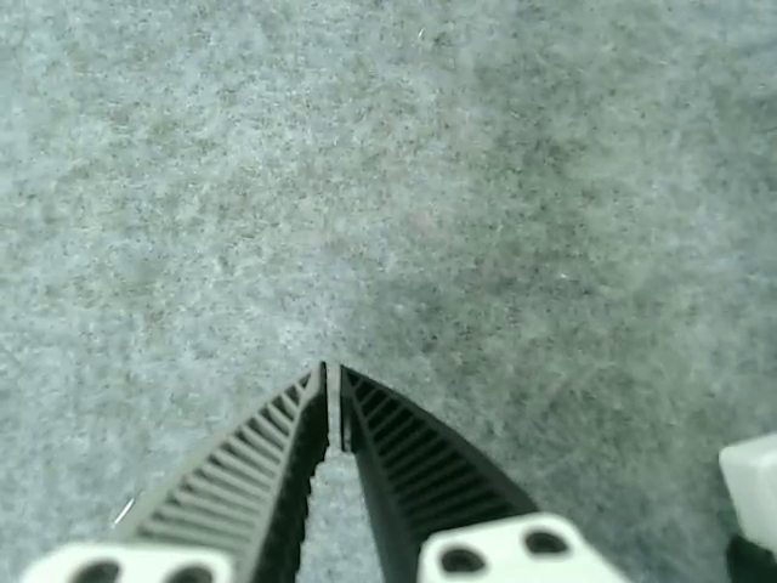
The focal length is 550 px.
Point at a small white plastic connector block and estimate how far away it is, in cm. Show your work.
Position in the image: (748, 462)
Endpoints: (748, 441), (748, 538)
Size in the image = 538 − 441 = 97 px
Physical size ≈ 2.6 cm
Distance from the camera = focal length × physical size ÷ size in the image = 550 × 2.6 ÷ 97 = 14.7 cm
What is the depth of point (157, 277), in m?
0.171
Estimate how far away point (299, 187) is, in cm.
17.3
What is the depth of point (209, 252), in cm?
17.1
